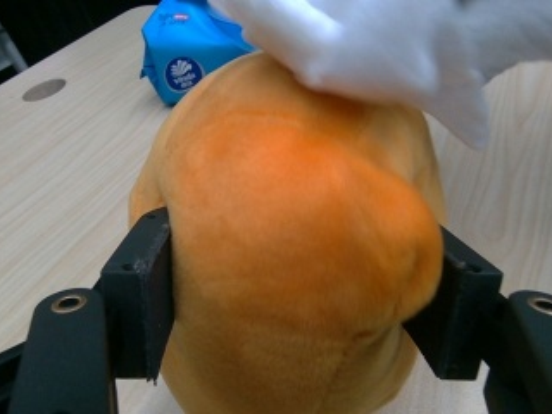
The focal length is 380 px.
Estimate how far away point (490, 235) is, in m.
0.19
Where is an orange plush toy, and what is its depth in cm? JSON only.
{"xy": [288, 259], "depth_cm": 6.7}
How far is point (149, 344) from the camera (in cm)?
7.0
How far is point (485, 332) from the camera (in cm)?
7.2
